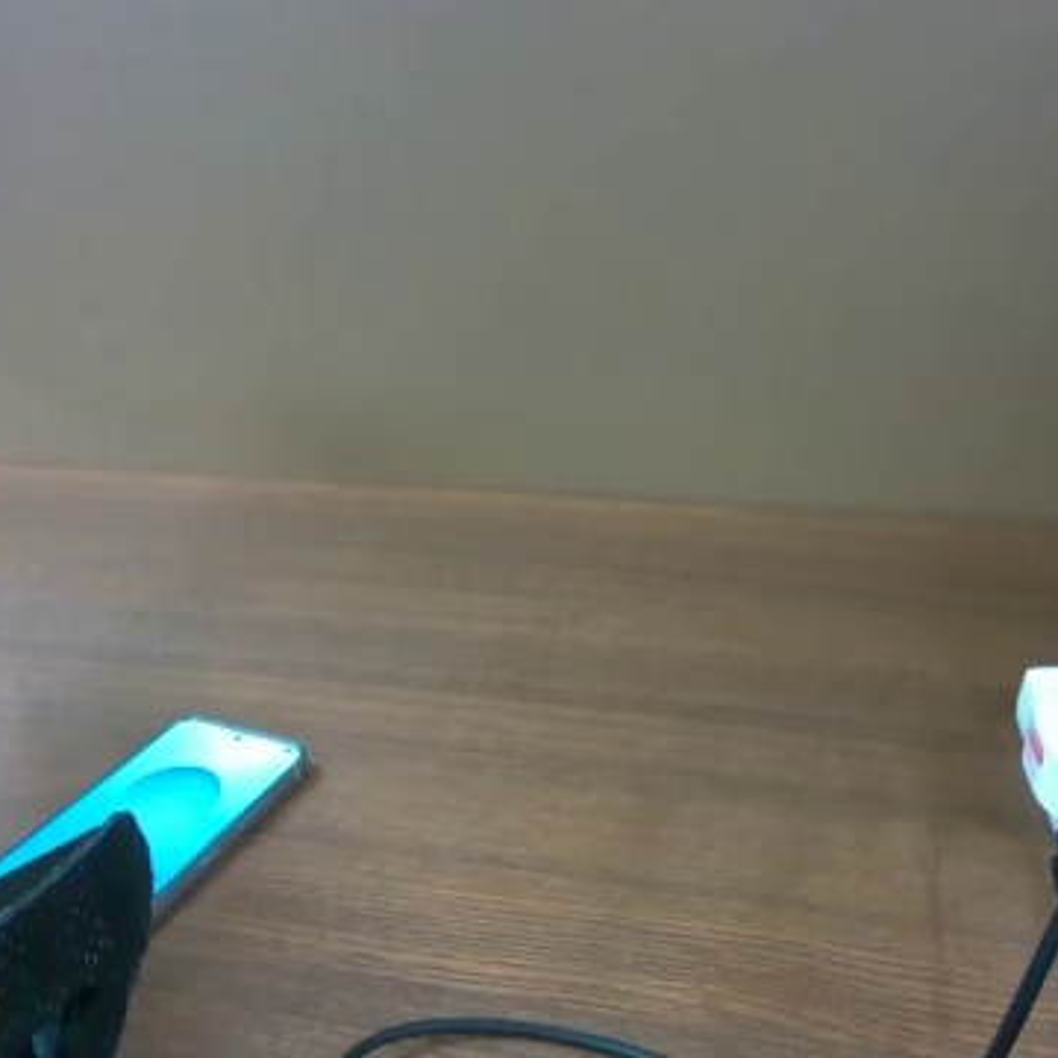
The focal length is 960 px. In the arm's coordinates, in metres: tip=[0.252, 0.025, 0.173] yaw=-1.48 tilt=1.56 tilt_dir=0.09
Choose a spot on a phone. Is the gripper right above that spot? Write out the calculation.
Phone: pixel (213, 774)
Spot straight below the gripper: below the image
Error right in the image ≈ -0.159 m
Error up in the image ≈ 0.226 m
Image right, in the arm's axes = (cos(yaw), sin(yaw)) = (cos(-1.48), sin(-1.48)) = (0.091, -0.996)
Image up, in the arm's axes = (-sin(yaw), cos(yaw)) = (0.996, 0.091)
Move = error right · image right + error up · image up = -0.159 · (0.091, -0.996) + 0.226 · (0.996, 0.091) = (0.211, 0.179) m
Target = tip + move = (0.252, 0.025) + (0.211, 0.179) = (0.463, 0.204) m
Length of the move = √(0.211² + 0.179²) = 0.277 m
Lined up (within 0.02 m)? 0.277 ≥ 0.02, so no
